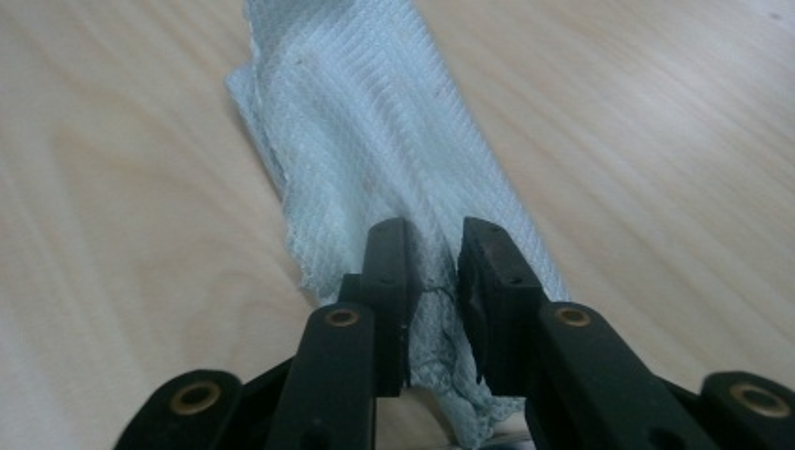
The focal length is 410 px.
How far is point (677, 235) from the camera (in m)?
0.128
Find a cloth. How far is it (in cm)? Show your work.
Position in the image: (394, 141)
Edges: (295, 260), (492, 152)
Size in the image = sqrt((492 - 295)^2 + (260 - 152)^2) = 225 px
Actual size: about 6.3 cm
Distance = focal length * actual size / size in the image = 410 * 6.3 / 225 = 11.5 cm
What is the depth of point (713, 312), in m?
0.119
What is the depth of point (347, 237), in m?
0.098
